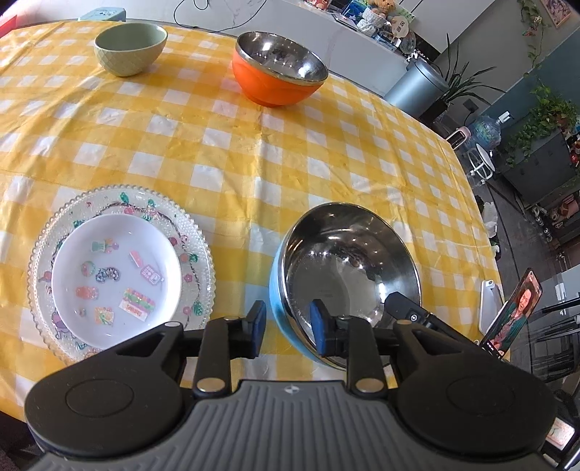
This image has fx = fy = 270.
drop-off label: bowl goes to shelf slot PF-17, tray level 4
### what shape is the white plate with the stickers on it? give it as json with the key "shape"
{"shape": "round"}

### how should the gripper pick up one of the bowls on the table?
gently, by the rim

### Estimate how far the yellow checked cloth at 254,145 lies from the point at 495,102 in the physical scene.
254.3 cm

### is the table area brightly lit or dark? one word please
bright

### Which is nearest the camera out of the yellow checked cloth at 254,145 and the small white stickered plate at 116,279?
The small white stickered plate

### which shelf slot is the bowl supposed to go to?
the bowl should go to shelf slot PF-17.

